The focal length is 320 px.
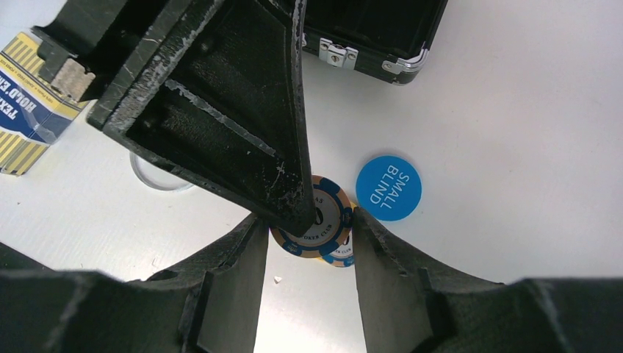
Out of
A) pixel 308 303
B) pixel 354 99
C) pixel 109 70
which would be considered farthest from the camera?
pixel 354 99

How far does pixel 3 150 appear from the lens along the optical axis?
9.14 inches

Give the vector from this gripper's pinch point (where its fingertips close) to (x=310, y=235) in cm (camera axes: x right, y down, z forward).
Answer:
(0.0, 1.1, -0.1)

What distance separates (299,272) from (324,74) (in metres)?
0.158

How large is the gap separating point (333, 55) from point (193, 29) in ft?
0.498

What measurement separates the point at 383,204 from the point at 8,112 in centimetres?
29.0

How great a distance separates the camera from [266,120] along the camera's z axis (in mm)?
110

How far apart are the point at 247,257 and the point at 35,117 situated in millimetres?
245

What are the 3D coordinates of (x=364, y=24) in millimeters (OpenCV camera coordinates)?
(37, -114, 236)

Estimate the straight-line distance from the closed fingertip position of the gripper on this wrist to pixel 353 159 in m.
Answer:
0.110

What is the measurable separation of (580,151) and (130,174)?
35.7cm

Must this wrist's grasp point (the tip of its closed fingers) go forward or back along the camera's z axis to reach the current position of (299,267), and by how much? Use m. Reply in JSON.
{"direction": "forward", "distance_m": 0.090}

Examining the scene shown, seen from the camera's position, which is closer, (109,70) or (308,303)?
(109,70)

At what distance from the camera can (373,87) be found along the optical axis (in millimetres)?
257

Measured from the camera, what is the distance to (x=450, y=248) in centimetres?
23.9

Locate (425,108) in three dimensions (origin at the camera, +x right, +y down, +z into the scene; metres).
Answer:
(0.090, -0.055, 0.254)

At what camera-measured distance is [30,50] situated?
0.797 ft

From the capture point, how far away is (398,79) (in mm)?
233

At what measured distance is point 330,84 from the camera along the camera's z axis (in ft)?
0.846

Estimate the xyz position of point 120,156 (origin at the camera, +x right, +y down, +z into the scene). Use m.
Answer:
(-0.156, -0.016, 0.252)

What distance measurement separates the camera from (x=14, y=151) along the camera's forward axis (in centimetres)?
23.4

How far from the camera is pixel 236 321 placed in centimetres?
8.2

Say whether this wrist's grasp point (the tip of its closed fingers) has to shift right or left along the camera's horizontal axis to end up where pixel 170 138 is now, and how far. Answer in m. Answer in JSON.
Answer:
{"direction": "left", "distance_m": 0.045}

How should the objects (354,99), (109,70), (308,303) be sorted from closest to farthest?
(109,70) < (308,303) < (354,99)

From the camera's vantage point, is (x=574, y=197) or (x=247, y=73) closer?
(x=247, y=73)

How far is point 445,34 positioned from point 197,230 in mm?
256
